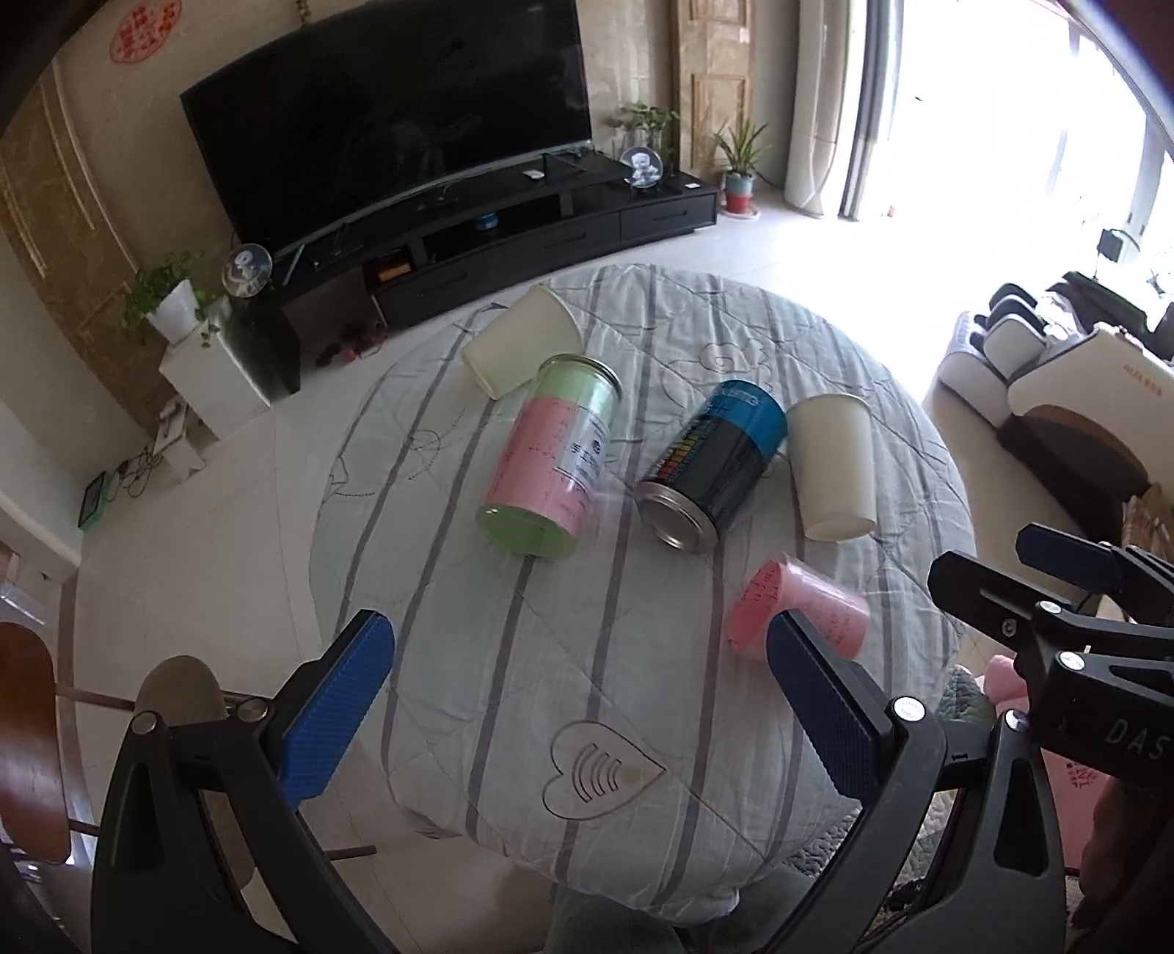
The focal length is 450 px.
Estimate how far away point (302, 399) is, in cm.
149.1
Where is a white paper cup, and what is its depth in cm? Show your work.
Pixel: (536, 329)
Opposite edges: (467, 369), (569, 312)
Size in pixels = sqrt((569 - 467)^2 + (369 - 312)^2) = 117 px
Real size ≈ 9.5 cm
Depth = focal length * real size / size in pixels = 450 * 9.5 / 117 = 36.5 cm
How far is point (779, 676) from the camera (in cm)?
10.0
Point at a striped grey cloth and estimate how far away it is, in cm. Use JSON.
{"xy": [572, 717], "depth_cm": 24.4}
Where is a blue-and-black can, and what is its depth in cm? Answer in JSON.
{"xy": [695, 488], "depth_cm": 25.8}
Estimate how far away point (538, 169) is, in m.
1.525
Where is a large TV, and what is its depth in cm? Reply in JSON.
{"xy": [368, 133], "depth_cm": 109.5}
